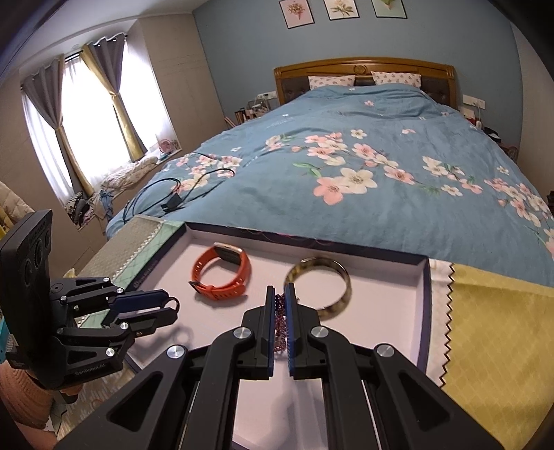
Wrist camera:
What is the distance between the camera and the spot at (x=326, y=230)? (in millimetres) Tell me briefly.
The camera sees the spot at (x=326, y=230) at a depth of 372 mm.
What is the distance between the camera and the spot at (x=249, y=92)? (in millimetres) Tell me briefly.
The camera sees the spot at (x=249, y=92) at a depth of 2116 mm.
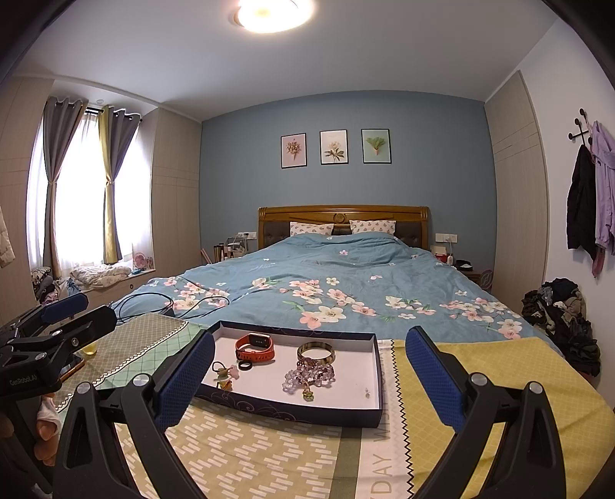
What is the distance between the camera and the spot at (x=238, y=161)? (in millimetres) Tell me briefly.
The camera sees the spot at (x=238, y=161) at a depth of 2619 mm.
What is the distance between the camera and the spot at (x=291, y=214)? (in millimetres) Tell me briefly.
The camera sees the spot at (x=291, y=214) at a depth of 2480 mm.
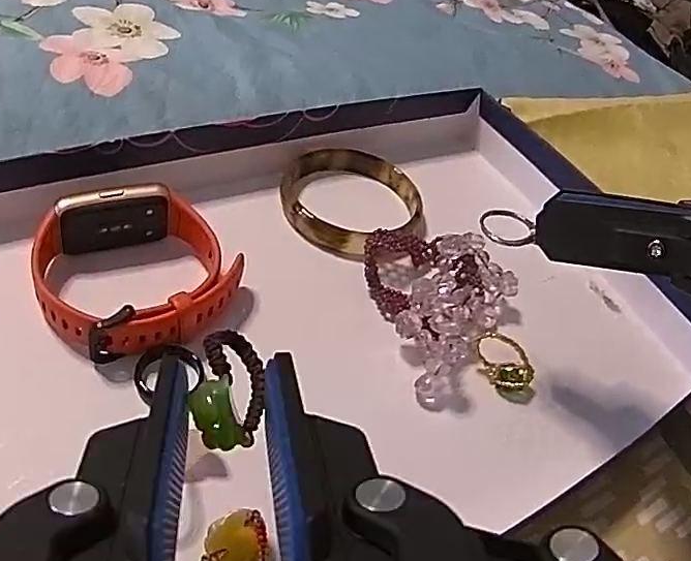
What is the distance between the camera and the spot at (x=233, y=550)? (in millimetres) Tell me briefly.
The camera sees the spot at (x=233, y=550) at a depth of 155 mm.
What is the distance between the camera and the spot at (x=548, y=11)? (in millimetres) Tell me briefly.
The camera sees the spot at (x=548, y=11) at a depth of 823 mm.
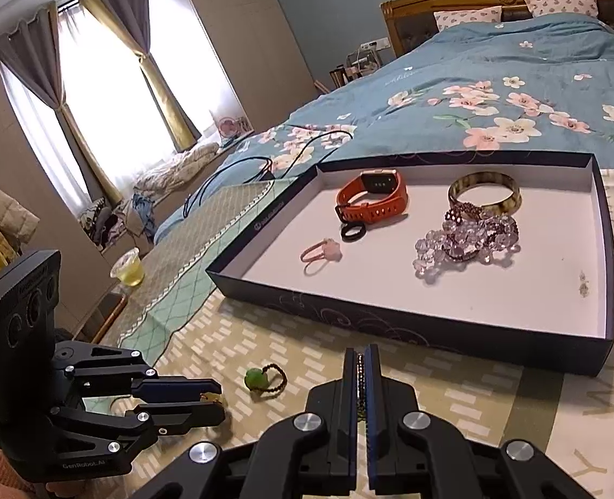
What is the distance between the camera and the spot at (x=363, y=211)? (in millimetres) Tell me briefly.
The camera sees the spot at (x=363, y=211) at a depth of 284 mm.
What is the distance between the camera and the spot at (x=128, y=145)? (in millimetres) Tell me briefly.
The camera sees the spot at (x=128, y=145) at a depth of 2214 mm.
